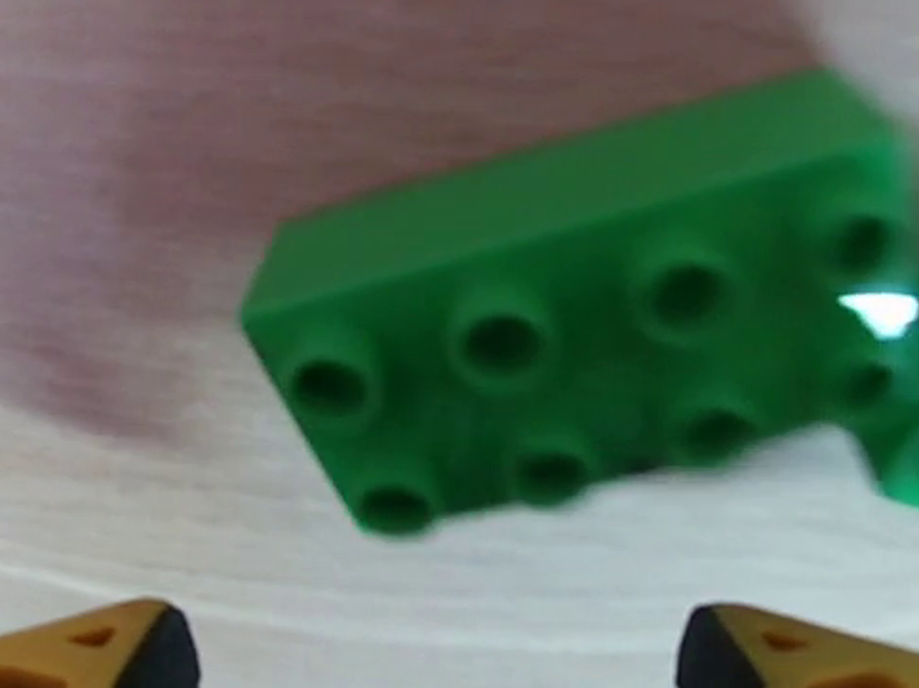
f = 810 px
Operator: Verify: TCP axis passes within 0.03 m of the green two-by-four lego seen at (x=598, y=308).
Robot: Nope
